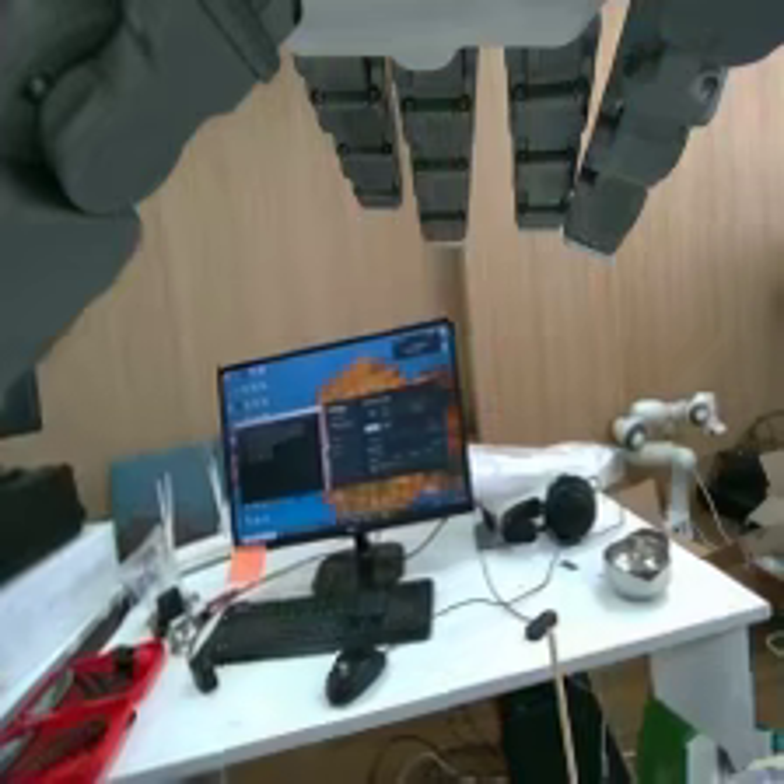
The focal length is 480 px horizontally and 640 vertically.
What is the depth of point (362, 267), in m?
2.768
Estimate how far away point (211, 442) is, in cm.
261.4
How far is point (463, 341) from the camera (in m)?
2.754
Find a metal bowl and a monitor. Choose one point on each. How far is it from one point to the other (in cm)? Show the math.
Metal bowl: pixel (638, 568), depth ≈ 80.7 cm
Monitor: pixel (355, 435), depth ≈ 107.7 cm
Offset across the image ≈ 52.5 cm
Depth offset = 107.7 - 80.7 = 27.0 cm
Distance = sqrt(offset across the image^2 + depth offset^2) = sqrt(52.5^2 + 27.0^2) = 59.0 cm
